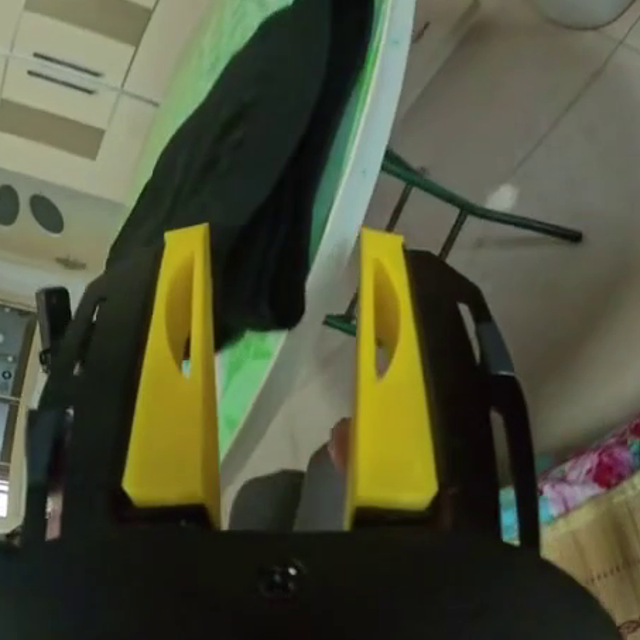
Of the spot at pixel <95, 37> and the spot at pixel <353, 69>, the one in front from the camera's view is the spot at pixel <353, 69>.
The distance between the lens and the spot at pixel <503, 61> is 111 cm.
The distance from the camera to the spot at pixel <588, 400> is 81 cm.
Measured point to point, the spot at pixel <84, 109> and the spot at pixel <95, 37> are 27 cm apart.
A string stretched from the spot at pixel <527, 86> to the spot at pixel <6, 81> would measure 178 cm.
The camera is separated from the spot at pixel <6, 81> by 93 cm.
